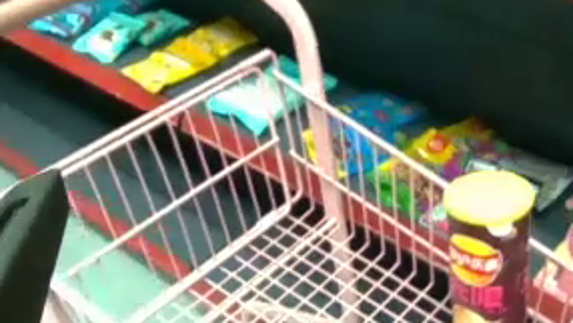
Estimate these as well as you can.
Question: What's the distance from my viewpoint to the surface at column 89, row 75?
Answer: The depth is 127.2 centimeters.

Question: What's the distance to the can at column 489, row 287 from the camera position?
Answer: Close to 52.1 centimeters.

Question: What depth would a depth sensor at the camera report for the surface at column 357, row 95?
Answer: Close to 115.2 centimeters.

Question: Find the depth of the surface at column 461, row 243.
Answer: Approximately 51.4 centimeters.

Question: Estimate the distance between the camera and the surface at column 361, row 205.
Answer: Close to 94.9 centimeters.

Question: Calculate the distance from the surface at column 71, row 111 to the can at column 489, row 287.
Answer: Estimated: 153.3 centimeters.

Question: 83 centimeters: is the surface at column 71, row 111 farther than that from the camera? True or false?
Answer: True.

